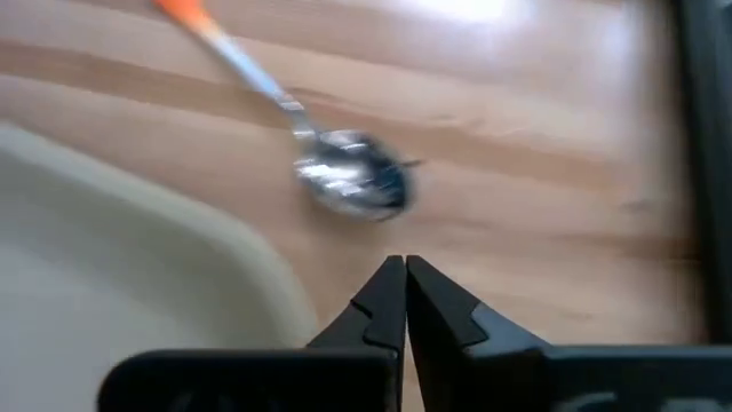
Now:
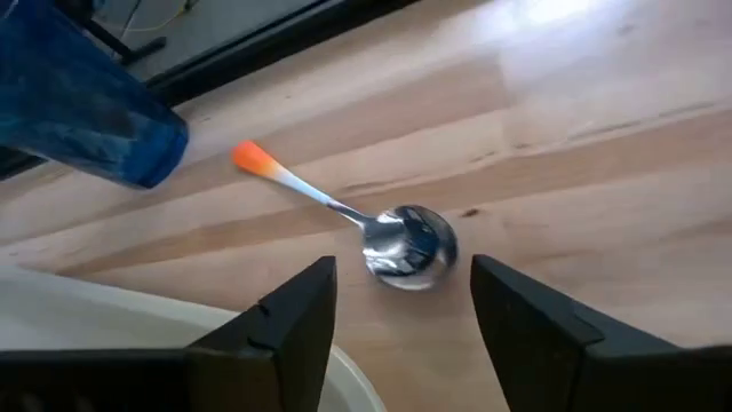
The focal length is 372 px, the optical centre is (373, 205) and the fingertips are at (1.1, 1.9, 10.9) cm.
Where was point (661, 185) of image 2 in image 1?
[555, 196]
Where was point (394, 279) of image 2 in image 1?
[334, 200]
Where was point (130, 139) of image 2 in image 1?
out of view
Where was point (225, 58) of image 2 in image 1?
out of view
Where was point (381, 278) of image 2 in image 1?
[313, 193]
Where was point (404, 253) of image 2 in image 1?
[361, 181]
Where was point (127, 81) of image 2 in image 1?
out of view
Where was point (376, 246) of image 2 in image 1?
[330, 164]
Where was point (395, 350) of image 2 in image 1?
[312, 261]
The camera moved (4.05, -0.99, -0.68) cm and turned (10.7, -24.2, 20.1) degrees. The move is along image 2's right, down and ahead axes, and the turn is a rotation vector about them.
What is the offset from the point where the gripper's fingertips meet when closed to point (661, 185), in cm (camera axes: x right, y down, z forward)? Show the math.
In image 1: (555, 196)
Lens distortion: small
Without the rotation = (555, 196) rotated by (-10.7, 24.2, -20.1) degrees = (806, 154)
Parallax in x = 806 - 661 = 145 px
Pixels from centre = 806 - 373 = 433 px
Depth = (focal length * move right - pixels from centre * move ahead) / parallax = (372 * 4.05 - 433 * (-0.68)) / 145 = (1506.6 - (-294.44)) / 145 = 1801.04 / 145 = 12.4 cm
Right of the camera = (x - centre x) * depth / focal length = (661 - 373) * 12.4 / 372 = 9.6 cm
Down from the camera = (y - centre y) * depth / focal length = (185 - 205) * 12.4 / 372 = -0.7 cm
Offset = (right, down, depth) - fingertips = (9.6, -0.7, 12.4) - (1.1, 1.9, 10.9) = (8.5, -2.6, 1.5) cm
Would closing now pinch that exact spot? no
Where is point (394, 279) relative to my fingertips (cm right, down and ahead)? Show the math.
In image 1: (334, 200)
Lens distortion: small
Without the rotation = (334, 200) rotated by (-10.7, 24.2, -20.1) degrees = (507, 257)
Parallax in x = 507 - 394 = 113 px
Pixels from centre = 507 - 373 = 134 px
Depth = (focal length * move right - pixels from centre * move ahead) / parallax = (372 * 4.05 - 134 * (-0.68)) / 113 = (1506.6 - (-91.12)) / 113 = 1597.72 / 113 = 14.1 cm
Right of the camera = (x - centre x) * depth / focal length = (394 - 373) * 14.1 / 372 = 0.8 cm
Down from the camera = (y - centre y) * depth / focal length = (279 - 205) * 14.1 / 372 = 2.8 cm
Offset = (right, down, depth) - fingertips = (0.8, 2.8, 14.1) - (1.1, 1.9, 10.9) = (-0.3, 0.9, 3.2) cm
Would closing now pinch that exact spot? no
